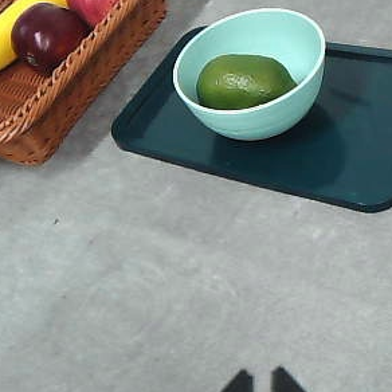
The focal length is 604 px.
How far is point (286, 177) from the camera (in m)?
0.461
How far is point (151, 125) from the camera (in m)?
0.533
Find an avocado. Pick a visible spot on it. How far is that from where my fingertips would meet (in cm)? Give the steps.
Where the fingertips would meet: pixel (264, 389), depth ~ 12.3 cm
Avocado: pixel (243, 79), depth ~ 46.2 cm
Forward = object depth - fingertip depth = 46.2 - 12.3 = 33.9 cm
Right of the fingertips ~ -1.3 cm
Down from the fingertips ~ -15.5 cm
Total distance = sqrt(forward**2 + right**2 + down**2) = sqrt(33.9**2 + (-1.3)**2 + (-15.5)**2) = 37.3 cm
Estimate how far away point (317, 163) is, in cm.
46.2
